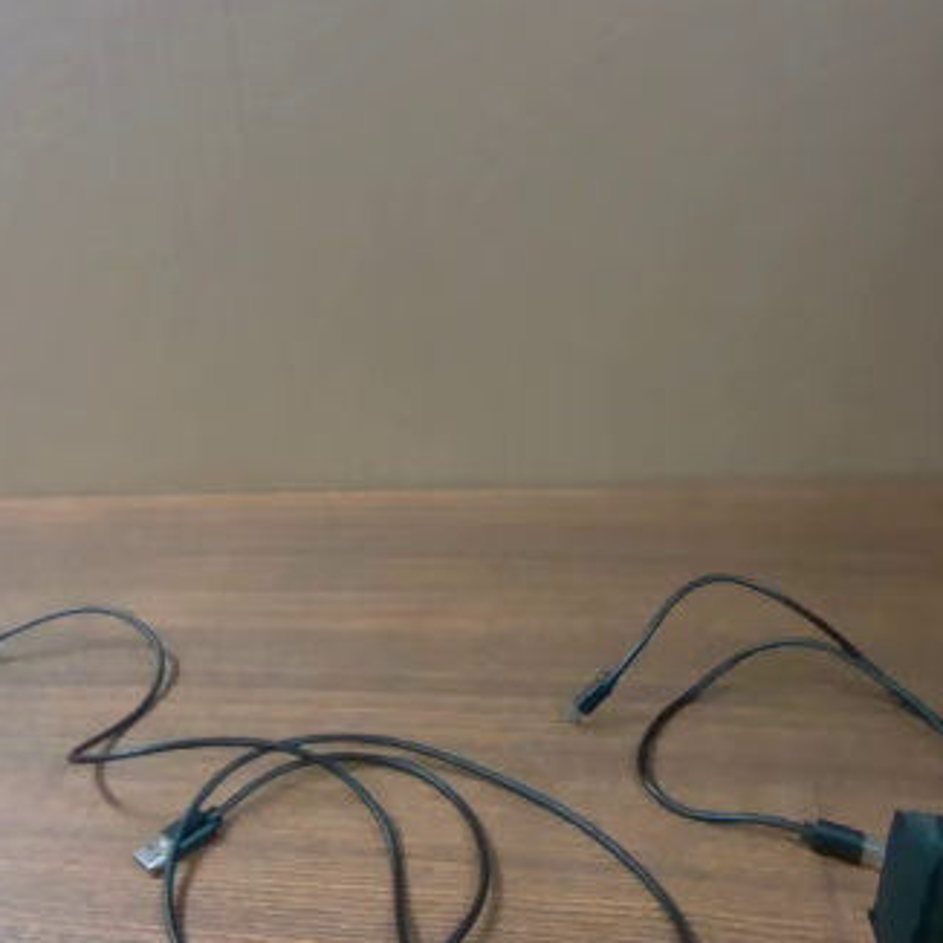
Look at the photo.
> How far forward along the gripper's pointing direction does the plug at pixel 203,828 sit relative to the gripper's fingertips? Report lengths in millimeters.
approx. 204 millimeters
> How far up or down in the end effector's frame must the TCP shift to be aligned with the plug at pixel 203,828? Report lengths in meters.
down 0.188 meters
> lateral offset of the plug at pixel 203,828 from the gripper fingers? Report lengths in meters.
left 0.095 meters
